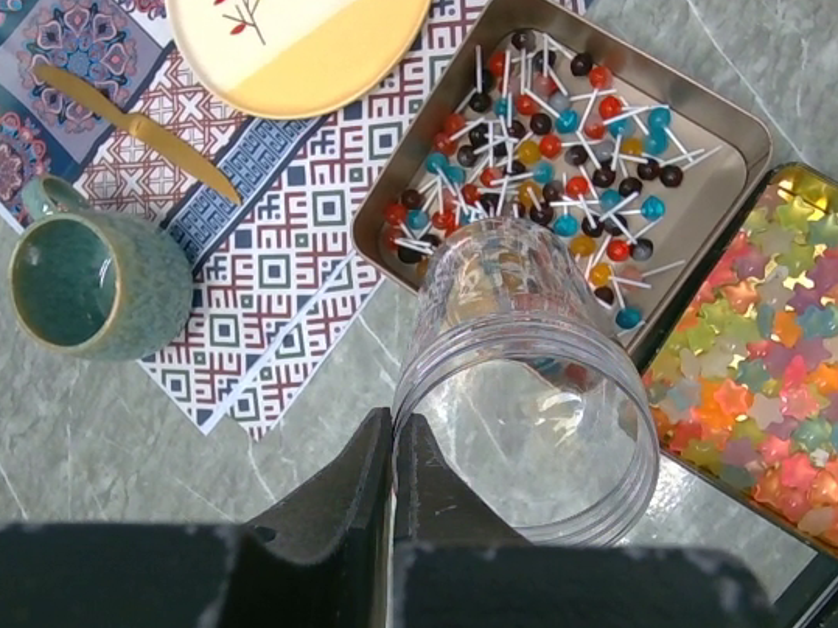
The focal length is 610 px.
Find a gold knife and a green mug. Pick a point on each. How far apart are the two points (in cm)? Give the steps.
Gold knife: pixel (167, 143), depth ≈ 46.5 cm
Green mug: pixel (101, 280), depth ≈ 47.1 cm
Gap across the image ≈ 11.7 cm
Depth gap = 47.1 - 46.5 = 0.6 cm
Distance = √(gap across the image² + depth gap²) = √(11.7² + 0.6²) = 11.7 cm
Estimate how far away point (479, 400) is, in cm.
16.2
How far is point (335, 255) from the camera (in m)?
0.438
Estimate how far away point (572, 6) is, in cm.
39.1
